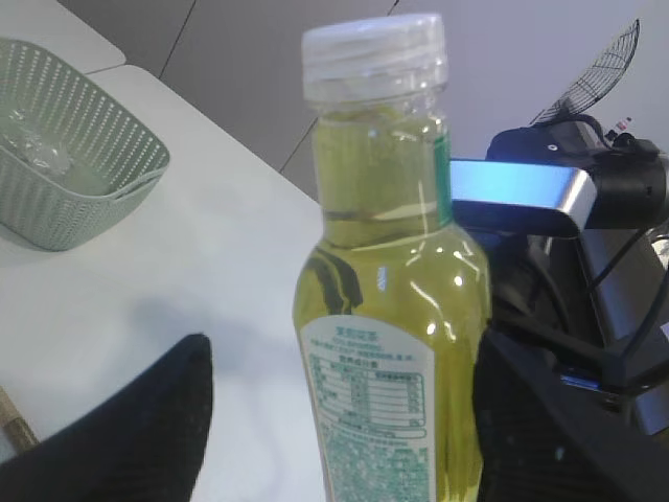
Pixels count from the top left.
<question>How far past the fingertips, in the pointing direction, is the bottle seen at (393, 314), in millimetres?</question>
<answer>Roughly 8 millimetres</answer>
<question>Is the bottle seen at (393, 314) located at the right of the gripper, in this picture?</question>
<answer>Yes</answer>
